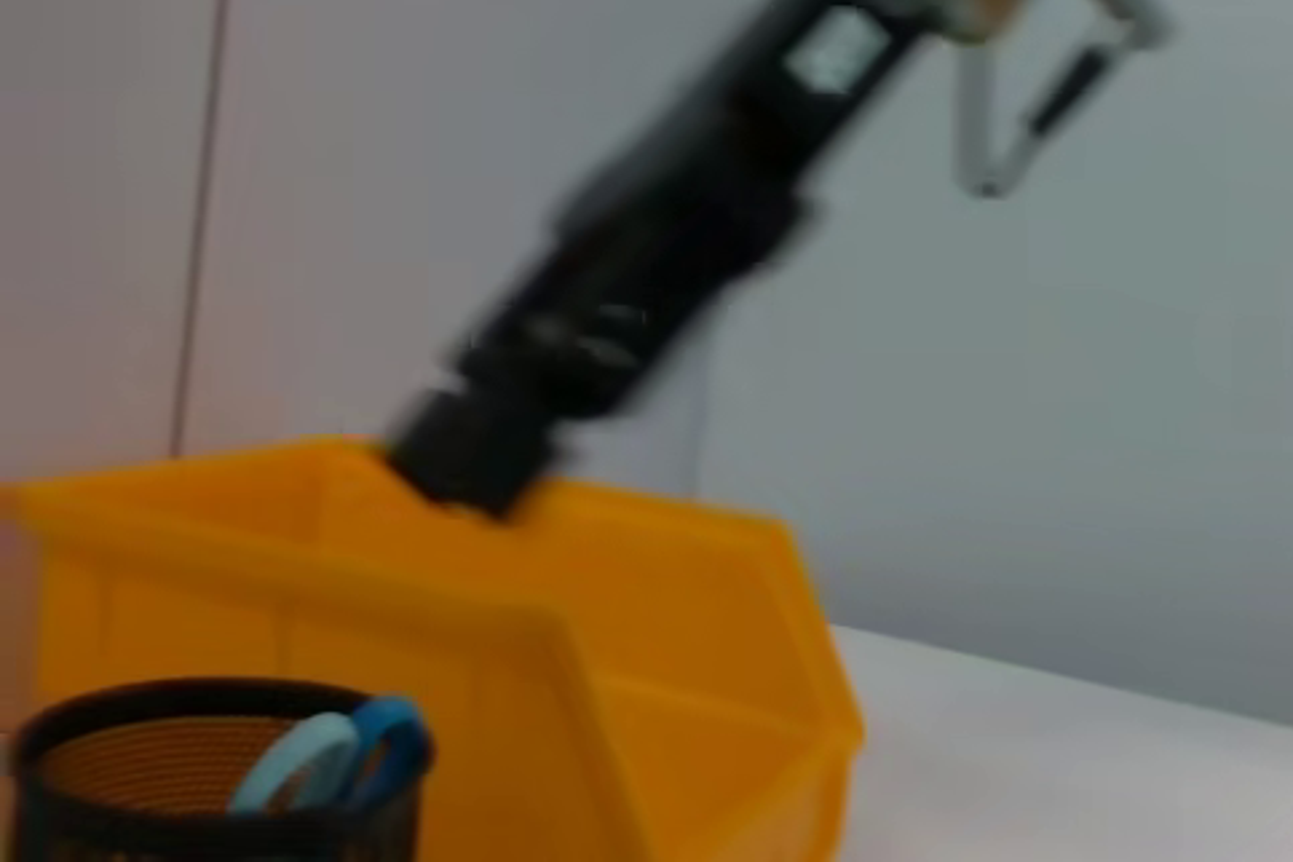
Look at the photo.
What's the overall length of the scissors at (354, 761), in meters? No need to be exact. Around 0.04 meters.
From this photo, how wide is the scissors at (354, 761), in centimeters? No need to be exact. Around 2 centimeters.
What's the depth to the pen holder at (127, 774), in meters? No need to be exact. Around 0.36 meters.
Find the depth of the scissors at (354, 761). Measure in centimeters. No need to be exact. Around 33 centimeters.
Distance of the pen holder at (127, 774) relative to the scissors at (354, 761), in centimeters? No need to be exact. Around 7 centimeters.
